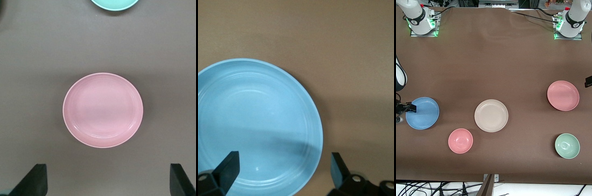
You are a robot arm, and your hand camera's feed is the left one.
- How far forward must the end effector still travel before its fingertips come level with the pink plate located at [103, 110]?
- 14.8 inches
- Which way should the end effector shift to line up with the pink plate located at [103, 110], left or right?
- left
